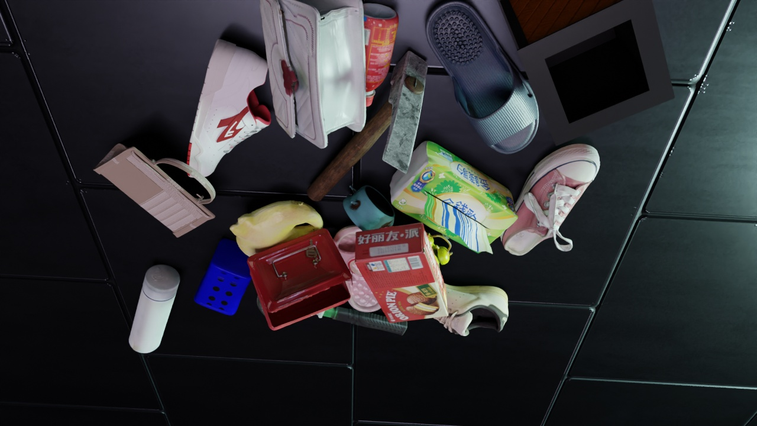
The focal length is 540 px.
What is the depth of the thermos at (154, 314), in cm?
112.5
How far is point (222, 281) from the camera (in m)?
0.995
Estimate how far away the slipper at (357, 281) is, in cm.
103.2
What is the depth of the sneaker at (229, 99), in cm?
82.5
